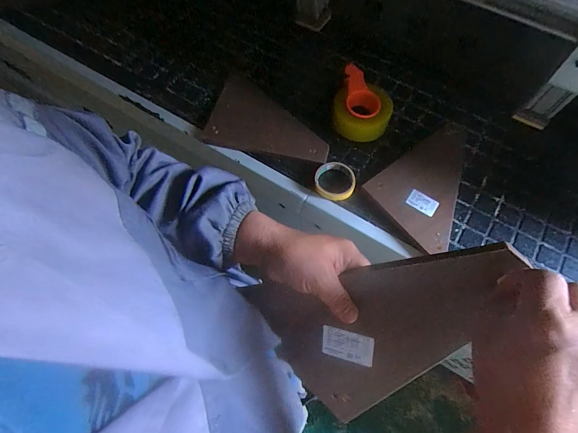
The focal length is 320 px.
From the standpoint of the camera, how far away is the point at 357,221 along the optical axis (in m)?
0.700

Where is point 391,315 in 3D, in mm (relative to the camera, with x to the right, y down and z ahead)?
(110, 107, 334)

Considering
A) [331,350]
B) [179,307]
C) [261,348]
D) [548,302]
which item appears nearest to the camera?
[548,302]

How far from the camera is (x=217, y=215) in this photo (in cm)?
34.8

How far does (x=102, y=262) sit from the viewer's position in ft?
0.704

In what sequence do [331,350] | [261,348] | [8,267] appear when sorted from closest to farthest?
[8,267]
[261,348]
[331,350]

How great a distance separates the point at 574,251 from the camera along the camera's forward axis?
0.632 m

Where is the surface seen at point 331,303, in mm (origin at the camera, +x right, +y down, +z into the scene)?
(46, 93, 336)

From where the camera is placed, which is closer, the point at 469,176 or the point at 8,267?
the point at 8,267

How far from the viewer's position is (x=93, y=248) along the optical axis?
8.50 inches

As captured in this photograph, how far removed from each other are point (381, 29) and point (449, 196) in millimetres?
468

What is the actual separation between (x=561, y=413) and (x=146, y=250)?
0.301 meters

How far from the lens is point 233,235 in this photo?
362mm

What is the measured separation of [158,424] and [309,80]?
3.197ft

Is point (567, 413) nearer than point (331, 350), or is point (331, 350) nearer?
point (567, 413)

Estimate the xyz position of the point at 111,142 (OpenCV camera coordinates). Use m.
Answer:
(-0.181, -0.075, 0.348)

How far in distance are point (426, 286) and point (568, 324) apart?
0.126 meters

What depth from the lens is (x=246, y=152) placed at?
2.566 feet

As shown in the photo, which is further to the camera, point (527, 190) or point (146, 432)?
point (527, 190)

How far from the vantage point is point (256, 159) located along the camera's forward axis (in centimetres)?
77.6

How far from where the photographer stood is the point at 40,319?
163 millimetres

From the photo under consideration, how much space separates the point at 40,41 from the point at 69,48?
6.8cm

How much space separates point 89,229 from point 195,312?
0.102 meters
